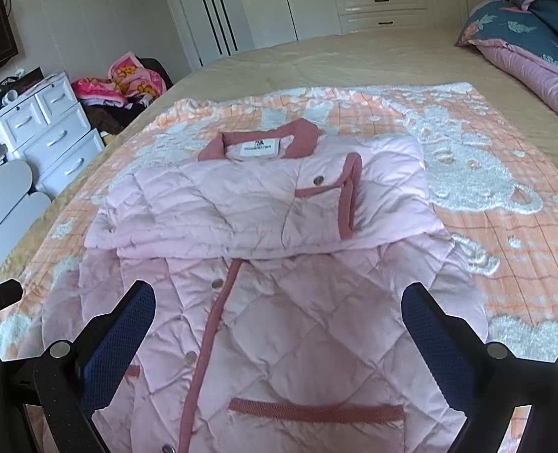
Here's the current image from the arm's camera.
Of the spot at 309,277 and the spot at 64,213, the one farther from the camera is the spot at 64,213.
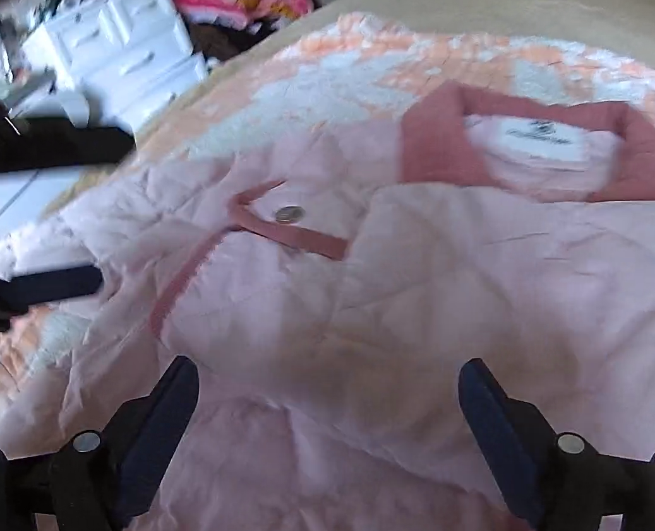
Of the spot at 412,349 and the spot at 95,106, the one farther from the camera is the spot at 95,106.
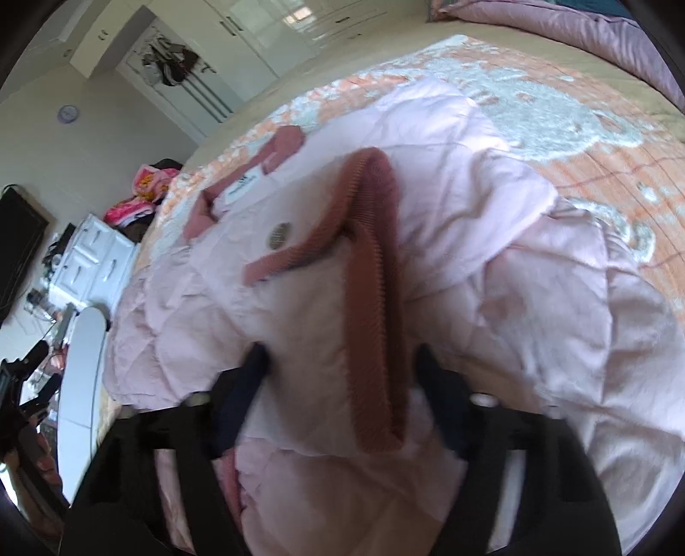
Of the spot at 559,265 and the spot at 501,229, the one farther from the camera is the spot at 501,229.
